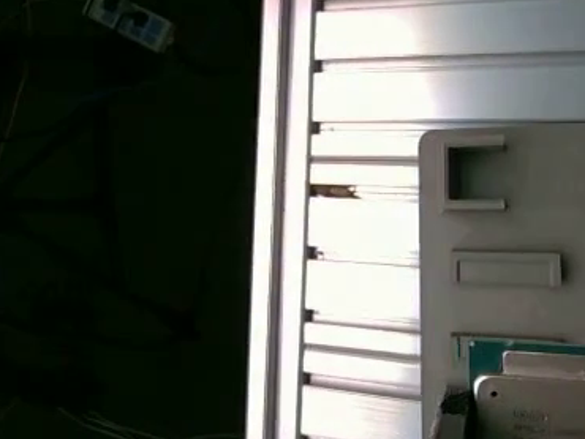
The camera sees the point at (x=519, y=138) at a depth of 336mm.
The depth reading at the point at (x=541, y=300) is 332mm.
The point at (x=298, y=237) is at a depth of 370mm.
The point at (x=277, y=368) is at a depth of 376mm.
